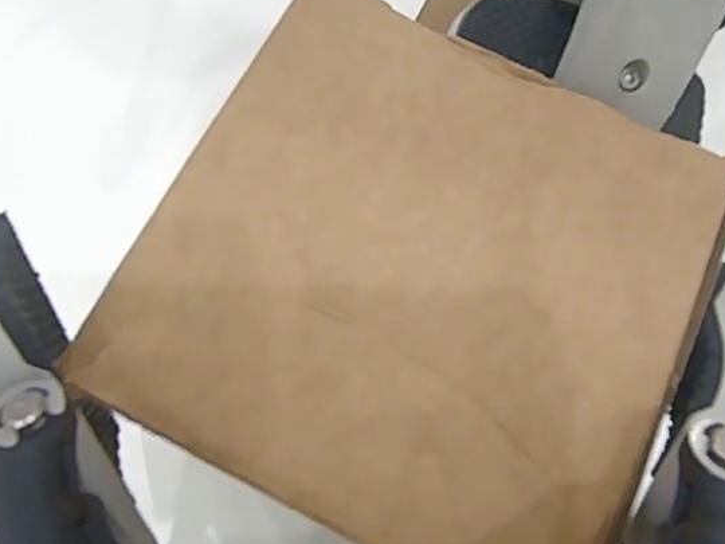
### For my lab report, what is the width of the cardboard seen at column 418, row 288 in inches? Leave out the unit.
3.2

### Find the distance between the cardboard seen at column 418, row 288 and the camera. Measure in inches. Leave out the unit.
3.7

